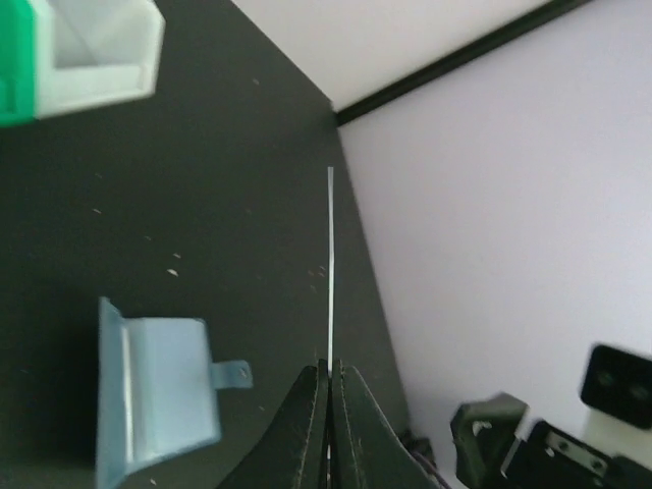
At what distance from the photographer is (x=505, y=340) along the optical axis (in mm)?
720

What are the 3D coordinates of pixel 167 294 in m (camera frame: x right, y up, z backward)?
(-0.135, -0.040, -0.338)

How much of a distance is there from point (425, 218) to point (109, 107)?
0.63m

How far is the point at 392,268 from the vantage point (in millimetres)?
851

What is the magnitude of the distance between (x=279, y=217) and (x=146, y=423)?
1.056 ft

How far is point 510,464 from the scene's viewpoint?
10.01 inches

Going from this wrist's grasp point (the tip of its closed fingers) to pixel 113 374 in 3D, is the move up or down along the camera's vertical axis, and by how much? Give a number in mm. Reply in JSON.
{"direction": "down", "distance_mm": 44}

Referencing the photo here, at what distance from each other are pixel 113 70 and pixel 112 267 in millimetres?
151

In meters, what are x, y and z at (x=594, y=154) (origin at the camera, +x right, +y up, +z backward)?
(0.473, 0.165, -0.700)

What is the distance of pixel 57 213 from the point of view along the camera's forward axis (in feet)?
0.91

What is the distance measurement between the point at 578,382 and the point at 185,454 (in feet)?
2.08

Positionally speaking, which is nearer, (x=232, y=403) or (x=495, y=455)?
(x=495, y=455)

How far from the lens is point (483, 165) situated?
79.5 cm

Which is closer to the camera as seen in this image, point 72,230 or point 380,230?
point 72,230

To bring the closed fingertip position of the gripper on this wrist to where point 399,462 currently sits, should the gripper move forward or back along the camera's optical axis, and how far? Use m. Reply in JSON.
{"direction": "back", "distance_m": 0.042}

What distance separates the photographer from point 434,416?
2.489ft

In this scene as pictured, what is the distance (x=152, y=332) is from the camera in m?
0.30

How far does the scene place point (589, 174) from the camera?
2.291 ft

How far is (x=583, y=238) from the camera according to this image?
26.99 inches

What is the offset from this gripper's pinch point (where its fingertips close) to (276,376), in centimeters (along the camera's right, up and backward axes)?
(-5.4, -10.4, -33.3)

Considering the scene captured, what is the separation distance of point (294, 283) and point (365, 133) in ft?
1.78

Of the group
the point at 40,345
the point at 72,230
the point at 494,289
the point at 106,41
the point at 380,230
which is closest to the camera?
the point at 40,345

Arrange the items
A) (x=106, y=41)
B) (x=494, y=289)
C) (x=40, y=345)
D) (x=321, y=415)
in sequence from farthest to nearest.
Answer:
(x=494, y=289)
(x=106, y=41)
(x=40, y=345)
(x=321, y=415)

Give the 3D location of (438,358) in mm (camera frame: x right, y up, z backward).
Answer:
(216, -213, -774)

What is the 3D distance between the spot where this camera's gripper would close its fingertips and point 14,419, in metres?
0.22

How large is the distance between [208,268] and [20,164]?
0.17m
